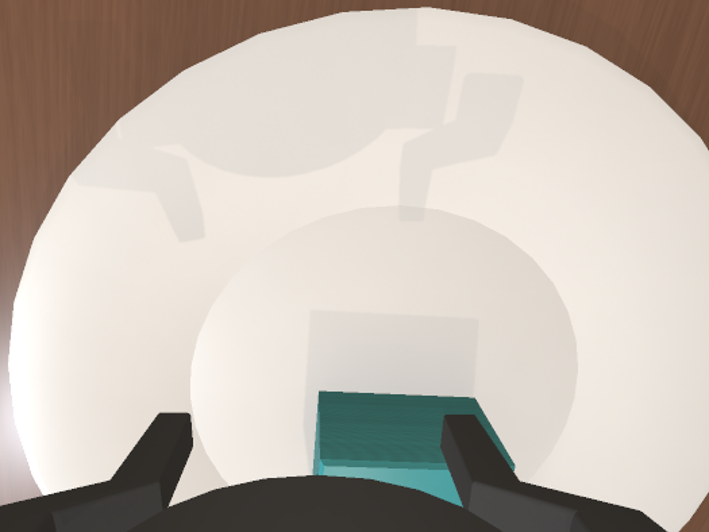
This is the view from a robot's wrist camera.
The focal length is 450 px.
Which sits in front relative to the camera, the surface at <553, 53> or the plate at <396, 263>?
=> the surface at <553, 53>
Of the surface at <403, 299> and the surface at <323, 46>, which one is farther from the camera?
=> the surface at <403, 299>
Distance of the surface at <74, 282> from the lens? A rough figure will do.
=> about 14 cm
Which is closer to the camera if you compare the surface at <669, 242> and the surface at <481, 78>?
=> the surface at <481, 78>
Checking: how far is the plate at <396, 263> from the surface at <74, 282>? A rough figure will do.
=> about 10 cm
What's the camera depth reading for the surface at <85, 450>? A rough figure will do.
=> about 16 cm
